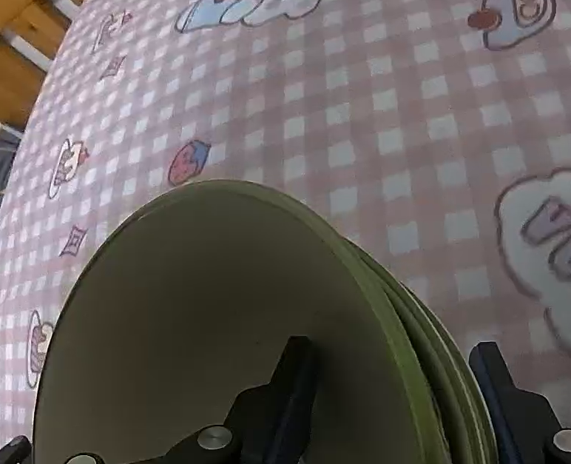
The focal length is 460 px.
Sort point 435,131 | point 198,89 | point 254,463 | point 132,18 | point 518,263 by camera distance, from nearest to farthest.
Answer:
1. point 254,463
2. point 518,263
3. point 435,131
4. point 198,89
5. point 132,18

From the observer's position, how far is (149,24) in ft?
1.156

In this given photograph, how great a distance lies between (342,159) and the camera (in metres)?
0.204

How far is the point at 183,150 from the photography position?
0.860 ft

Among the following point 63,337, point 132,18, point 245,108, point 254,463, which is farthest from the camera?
point 132,18

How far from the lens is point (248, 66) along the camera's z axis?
26.1cm

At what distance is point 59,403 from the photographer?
0.121m

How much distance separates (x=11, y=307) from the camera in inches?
12.50

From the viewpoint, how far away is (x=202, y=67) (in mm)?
285

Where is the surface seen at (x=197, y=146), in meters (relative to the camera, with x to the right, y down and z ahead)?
(-0.052, -0.048, 0.256)

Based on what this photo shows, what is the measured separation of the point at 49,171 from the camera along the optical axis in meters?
0.348

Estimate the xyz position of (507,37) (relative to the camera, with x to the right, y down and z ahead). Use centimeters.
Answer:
(10.1, -9.4, 18.3)

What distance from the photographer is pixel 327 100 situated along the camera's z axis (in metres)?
0.221

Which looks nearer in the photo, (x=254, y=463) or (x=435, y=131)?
(x=254, y=463)

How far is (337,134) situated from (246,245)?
0.115 meters

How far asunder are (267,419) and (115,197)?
231 millimetres

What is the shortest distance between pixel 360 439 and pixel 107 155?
0.888ft

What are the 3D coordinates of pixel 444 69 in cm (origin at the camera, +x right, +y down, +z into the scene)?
(7.1, -7.6, 19.4)

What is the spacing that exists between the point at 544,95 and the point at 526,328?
100mm

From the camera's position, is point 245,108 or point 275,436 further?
point 245,108

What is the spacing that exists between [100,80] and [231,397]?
325 millimetres
